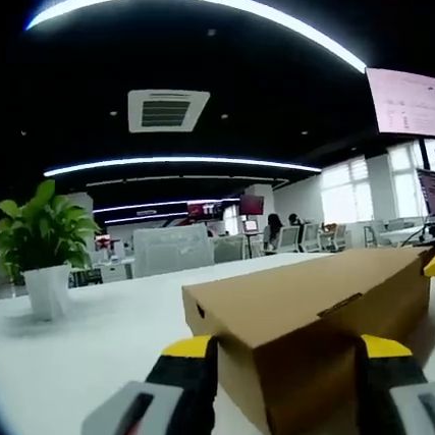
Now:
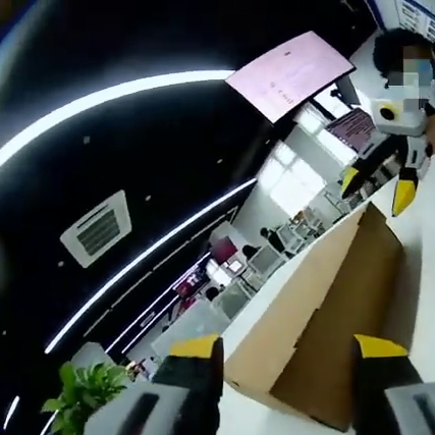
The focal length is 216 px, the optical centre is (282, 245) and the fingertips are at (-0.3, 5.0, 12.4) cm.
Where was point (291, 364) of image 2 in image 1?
[291, 336]
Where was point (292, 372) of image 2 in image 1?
[286, 344]
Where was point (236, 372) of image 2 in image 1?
[213, 301]
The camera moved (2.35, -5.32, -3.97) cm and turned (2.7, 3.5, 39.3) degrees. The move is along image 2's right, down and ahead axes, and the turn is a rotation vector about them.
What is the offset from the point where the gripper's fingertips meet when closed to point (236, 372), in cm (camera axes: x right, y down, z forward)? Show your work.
Match in image 1: (213, 301)
Lens distortion: too large to triangulate
Estimated depth ~ 19.6 cm
Right of the camera ~ -4.8 cm
Down from the camera ~ 13.4 cm
From the fingertips = (right, down, depth) - fingertips = (-4.8, 13.4, 19.6) - (-0.3, 5.0, 12.4) = (-4.5, 8.4, 7.2) cm
Between the fingers? no
